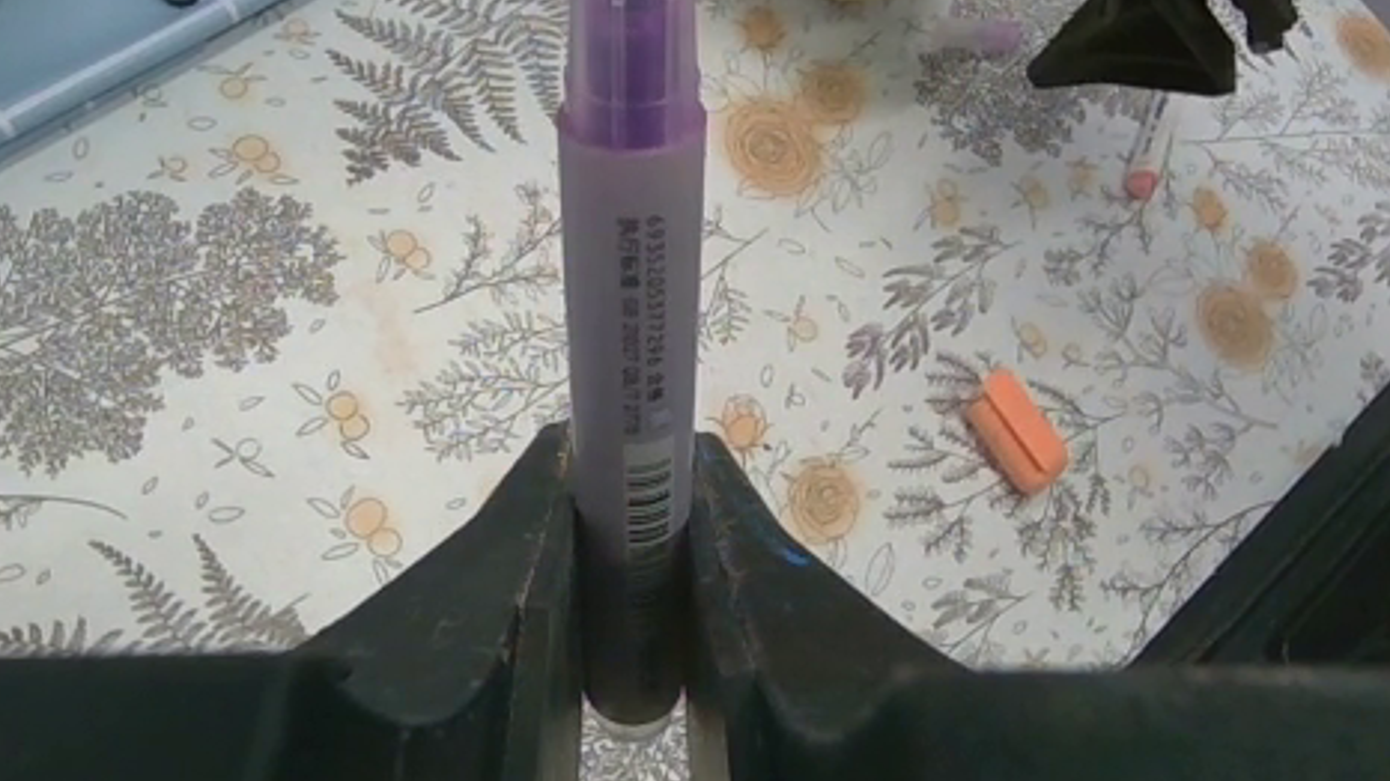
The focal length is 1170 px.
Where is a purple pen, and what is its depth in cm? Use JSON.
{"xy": [630, 123], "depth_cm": 8.2}
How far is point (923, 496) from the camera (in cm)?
42.4
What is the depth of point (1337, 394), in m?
0.51
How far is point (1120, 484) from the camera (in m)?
0.45
